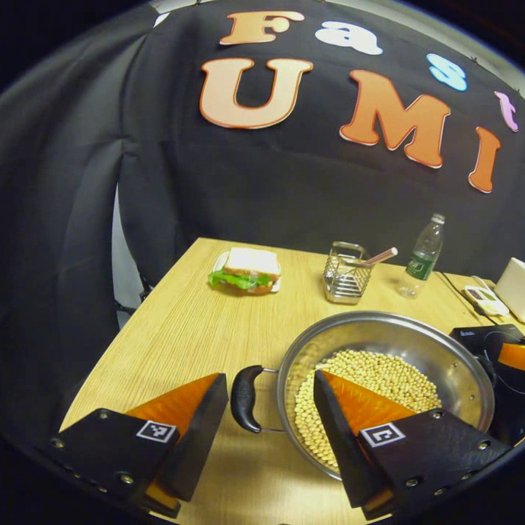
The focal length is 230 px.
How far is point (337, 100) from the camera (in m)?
0.496
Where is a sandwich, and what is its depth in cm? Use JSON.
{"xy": [249, 272], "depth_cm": 43.0}
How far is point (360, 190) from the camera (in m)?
0.654
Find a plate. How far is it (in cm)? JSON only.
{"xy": [275, 289], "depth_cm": 45.5}
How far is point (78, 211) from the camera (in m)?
0.470
